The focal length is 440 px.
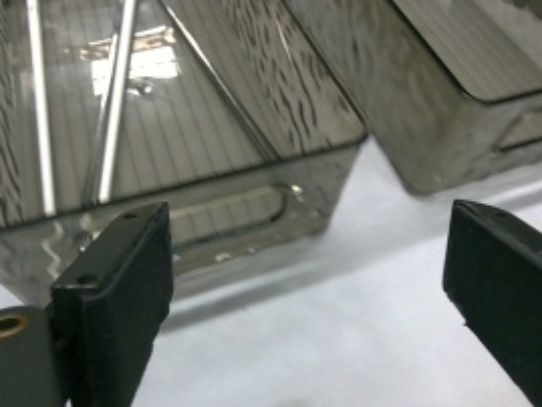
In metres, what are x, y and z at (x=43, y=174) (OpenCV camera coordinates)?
(-0.123, -0.016, 0.237)

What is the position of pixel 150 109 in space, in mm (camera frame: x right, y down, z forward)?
(-74, -58, 268)

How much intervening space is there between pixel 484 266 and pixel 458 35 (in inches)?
11.75

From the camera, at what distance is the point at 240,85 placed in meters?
0.283

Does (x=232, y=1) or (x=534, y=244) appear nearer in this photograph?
(x=534, y=244)

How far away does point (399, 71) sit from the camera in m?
0.224

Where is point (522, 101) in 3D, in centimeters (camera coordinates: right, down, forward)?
(11.1, -4.5, 19.0)

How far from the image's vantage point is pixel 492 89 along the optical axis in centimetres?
29.8

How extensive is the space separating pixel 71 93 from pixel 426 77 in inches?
8.21

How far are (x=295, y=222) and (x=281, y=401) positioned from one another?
7.9cm

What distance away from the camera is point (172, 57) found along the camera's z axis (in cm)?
29.4

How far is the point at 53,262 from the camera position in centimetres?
16.3

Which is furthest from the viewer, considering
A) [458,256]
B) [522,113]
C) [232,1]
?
[232,1]

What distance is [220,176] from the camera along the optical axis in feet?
0.505

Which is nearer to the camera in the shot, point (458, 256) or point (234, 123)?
point (458, 256)

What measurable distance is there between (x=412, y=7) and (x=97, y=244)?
345 millimetres

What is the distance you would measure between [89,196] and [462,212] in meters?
0.195

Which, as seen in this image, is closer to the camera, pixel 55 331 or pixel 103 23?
pixel 55 331

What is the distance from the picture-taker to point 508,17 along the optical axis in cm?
32.6

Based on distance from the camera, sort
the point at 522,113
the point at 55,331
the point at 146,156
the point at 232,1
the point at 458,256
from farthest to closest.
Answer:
the point at 232,1 → the point at 146,156 → the point at 522,113 → the point at 458,256 → the point at 55,331

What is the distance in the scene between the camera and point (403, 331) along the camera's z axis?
0.207 metres

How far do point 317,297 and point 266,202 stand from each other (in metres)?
0.056

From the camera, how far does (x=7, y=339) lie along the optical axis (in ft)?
0.204
